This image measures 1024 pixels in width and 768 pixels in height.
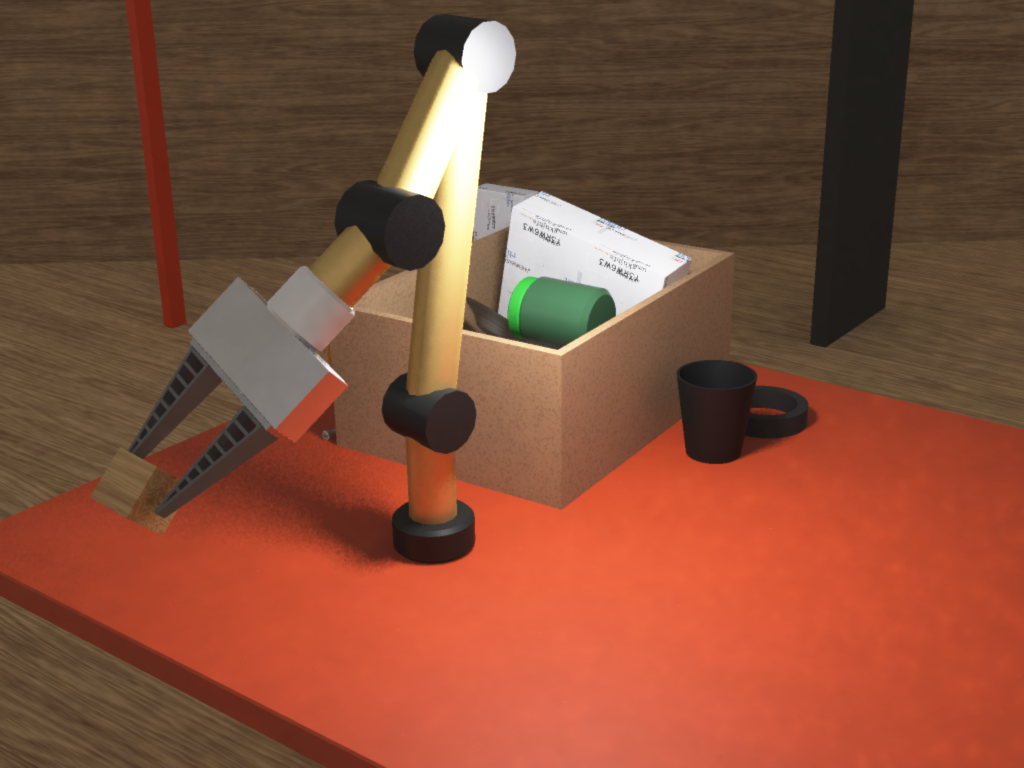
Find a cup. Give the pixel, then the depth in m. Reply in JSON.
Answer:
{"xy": [715, 409], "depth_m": 1.455}

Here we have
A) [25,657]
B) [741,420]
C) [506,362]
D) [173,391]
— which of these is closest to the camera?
[173,391]

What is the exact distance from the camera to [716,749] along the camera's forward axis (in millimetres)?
1032

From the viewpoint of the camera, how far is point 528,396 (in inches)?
53.97

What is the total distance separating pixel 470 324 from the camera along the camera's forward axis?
5.619 ft

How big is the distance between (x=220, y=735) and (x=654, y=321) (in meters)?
1.055

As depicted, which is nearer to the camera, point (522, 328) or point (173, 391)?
point (173, 391)

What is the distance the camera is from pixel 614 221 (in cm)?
442.6

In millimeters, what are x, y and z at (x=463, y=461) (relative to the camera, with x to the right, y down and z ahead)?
(-52, 83, 1449)

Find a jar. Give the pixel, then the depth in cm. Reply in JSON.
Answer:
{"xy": [557, 310], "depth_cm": 144.7}

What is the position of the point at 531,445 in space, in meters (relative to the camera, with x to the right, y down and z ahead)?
(0.020, 0.063, 1.390)

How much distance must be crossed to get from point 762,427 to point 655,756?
1.955 feet

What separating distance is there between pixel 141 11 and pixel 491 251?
7.082 feet

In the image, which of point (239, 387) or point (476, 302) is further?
point (476, 302)

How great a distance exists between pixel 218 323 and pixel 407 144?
21.2 cm

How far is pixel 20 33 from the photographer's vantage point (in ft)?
13.584

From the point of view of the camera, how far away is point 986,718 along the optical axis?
3.485ft

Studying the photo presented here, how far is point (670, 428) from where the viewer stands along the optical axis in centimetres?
157.9

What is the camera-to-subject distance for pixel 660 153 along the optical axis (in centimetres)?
434.6
